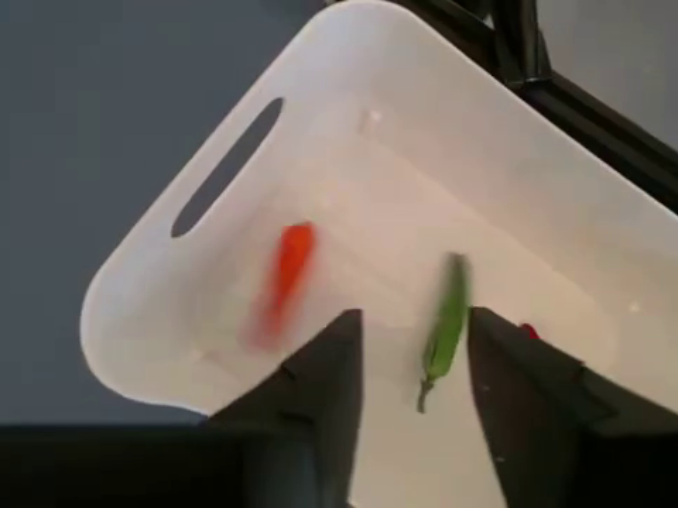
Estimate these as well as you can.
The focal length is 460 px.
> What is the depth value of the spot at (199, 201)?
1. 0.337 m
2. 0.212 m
2
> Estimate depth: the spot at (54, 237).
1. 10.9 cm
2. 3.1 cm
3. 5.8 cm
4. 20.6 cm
4
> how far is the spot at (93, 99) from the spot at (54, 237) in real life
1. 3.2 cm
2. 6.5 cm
2
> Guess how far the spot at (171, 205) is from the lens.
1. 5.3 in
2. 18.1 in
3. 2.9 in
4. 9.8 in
1
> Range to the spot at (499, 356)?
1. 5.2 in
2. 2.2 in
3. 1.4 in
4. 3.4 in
4
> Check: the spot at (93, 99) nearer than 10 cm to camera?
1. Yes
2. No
2
